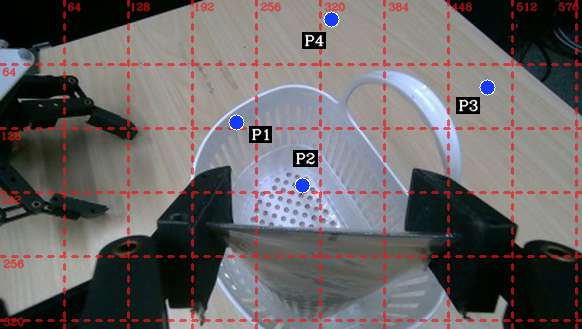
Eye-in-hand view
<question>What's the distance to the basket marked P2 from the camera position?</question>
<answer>~276 millimeters.</answer>
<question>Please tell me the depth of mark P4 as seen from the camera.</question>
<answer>~385 millimeters.</answer>
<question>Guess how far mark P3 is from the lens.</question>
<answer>~334 millimeters.</answer>
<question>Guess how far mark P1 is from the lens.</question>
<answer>~201 millimeters.</answer>
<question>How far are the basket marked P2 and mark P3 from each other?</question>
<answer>~244 millimeters.</answer>
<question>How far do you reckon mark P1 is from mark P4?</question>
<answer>~259 millimeters.</answer>
